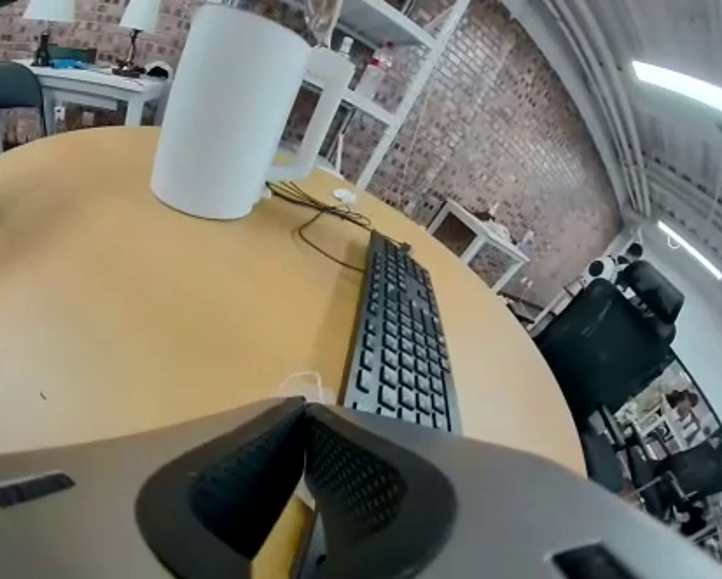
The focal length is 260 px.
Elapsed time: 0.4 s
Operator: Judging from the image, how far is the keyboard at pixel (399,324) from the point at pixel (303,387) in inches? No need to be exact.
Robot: 5 inches.
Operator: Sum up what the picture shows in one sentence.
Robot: It is a wide-angle view past a gripper of a tabletop with a keyboard and a tall white handled container, in a room with a brick wall.
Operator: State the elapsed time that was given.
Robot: 0.4 s
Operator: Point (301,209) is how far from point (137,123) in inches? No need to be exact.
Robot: 37 inches.
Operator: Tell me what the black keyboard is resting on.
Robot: The black keyboard is on the light wood-coloured table.
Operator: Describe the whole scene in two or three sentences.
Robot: A robot gripper reaches over a rounded, light wood-coloured table that holds a black keyboard and a large white container with a handle. Behind the table are a brick wall, white shelves and small white tables with lamps on one of them. Black office chairs stand to the right under bright ceiling lights.
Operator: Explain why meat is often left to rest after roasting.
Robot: Resting lets the juices settle back through the meat so that fewer run out when it is carved.
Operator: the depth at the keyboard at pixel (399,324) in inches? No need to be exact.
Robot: 11 inches.
